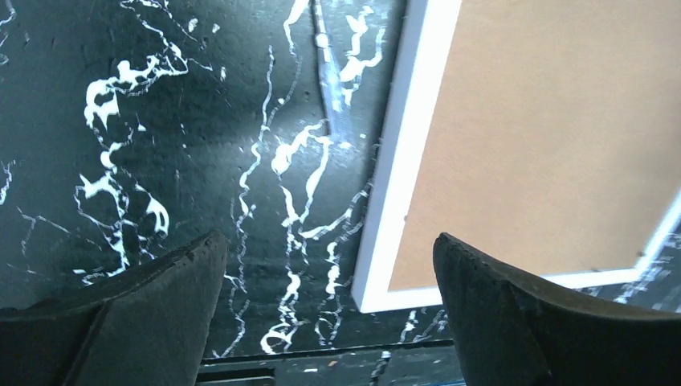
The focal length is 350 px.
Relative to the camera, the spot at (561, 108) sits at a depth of 25.6cm.
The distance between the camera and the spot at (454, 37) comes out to 20.9cm.
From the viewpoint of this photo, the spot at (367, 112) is 23.5cm away.
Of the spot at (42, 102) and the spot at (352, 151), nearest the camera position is the spot at (42, 102).
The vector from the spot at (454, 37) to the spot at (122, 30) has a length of 18.5cm.
